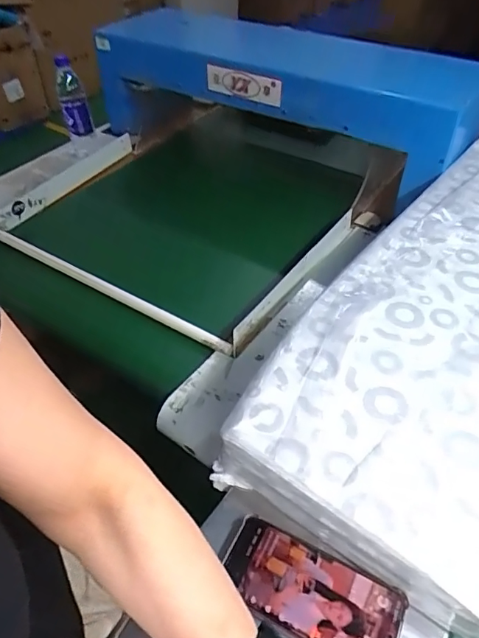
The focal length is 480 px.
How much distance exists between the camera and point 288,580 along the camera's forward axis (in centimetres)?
44.4

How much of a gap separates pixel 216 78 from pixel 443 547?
97.4 cm

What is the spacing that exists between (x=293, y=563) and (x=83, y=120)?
1081 mm

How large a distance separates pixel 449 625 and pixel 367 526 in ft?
0.36

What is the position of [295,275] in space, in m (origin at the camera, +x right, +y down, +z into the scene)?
(0.101, -0.077, 0.869)

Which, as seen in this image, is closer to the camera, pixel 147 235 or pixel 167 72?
pixel 167 72

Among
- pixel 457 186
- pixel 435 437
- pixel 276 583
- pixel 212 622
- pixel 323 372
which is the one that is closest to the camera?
pixel 212 622

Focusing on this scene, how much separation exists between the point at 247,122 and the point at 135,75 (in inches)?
13.15

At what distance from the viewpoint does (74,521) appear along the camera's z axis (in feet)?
0.96

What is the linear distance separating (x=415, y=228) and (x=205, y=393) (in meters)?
0.41

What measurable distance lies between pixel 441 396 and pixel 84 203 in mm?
1147

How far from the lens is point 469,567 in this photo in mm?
409

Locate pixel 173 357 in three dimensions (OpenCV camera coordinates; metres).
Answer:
(-0.105, 0.062, 0.770)

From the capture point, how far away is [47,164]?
3.826 feet

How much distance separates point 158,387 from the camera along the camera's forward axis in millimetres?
760

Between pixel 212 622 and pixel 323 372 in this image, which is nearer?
pixel 212 622

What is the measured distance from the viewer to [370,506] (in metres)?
0.45

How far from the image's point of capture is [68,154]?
1178 millimetres

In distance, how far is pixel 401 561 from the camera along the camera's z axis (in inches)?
16.46

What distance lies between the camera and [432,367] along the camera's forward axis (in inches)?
21.90

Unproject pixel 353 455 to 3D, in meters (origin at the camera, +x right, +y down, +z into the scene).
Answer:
(0.113, 0.136, 0.481)

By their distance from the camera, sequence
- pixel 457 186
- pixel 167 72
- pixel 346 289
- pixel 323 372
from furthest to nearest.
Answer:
pixel 167 72 > pixel 457 186 > pixel 346 289 > pixel 323 372

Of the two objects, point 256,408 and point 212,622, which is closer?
point 212,622
